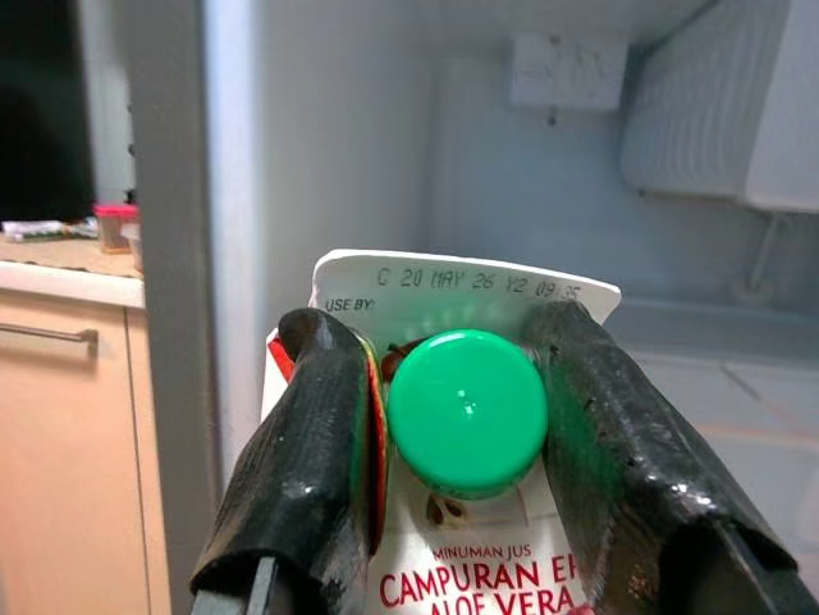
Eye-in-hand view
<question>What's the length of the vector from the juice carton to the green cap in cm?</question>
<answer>2.2 cm</answer>
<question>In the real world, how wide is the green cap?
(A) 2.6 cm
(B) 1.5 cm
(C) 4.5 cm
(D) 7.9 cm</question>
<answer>(A) 2.6 cm</answer>
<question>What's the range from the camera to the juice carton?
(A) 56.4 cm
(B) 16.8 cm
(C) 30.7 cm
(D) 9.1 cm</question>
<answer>(D) 9.1 cm</answer>
